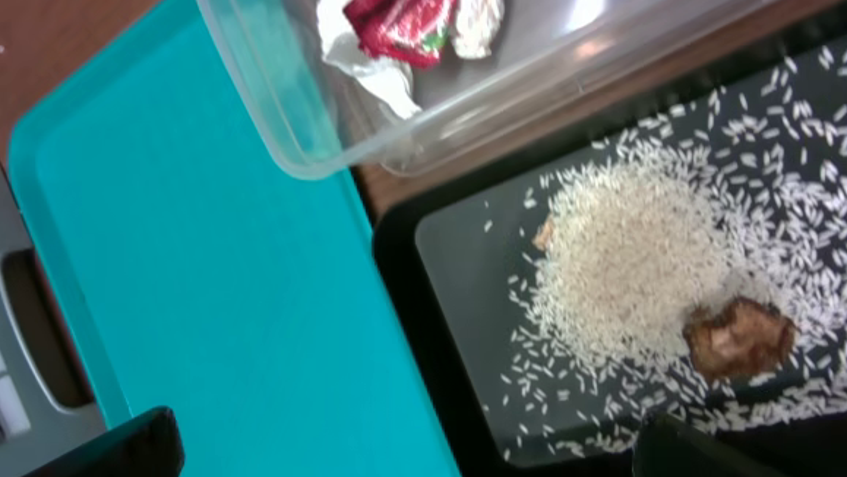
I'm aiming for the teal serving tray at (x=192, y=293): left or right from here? Left, I think.
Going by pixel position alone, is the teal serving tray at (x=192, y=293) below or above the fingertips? The teal serving tray at (x=192, y=293) appears above the fingertips in the camera image.
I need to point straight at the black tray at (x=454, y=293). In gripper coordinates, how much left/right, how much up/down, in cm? To center the black tray at (x=454, y=293) on the tool axis, the gripper moves 3 cm right and 7 cm down.
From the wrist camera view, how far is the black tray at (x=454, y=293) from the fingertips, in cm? 20 cm from the fingertips.
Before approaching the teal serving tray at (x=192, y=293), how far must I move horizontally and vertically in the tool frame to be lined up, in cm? Go 17 cm left and 11 cm down.
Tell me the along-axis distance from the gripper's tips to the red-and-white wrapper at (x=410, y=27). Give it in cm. 18 cm along the approach axis.
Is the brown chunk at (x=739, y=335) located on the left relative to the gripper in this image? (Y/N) N
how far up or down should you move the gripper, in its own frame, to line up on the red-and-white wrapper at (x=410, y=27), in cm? Shift 8 cm up.
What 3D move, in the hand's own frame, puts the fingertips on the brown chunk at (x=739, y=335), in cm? Move 16 cm right, 5 cm down and 12 cm forward.
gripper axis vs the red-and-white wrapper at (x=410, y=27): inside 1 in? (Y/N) N
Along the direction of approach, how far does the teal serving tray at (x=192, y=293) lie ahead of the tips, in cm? Approximately 25 cm.
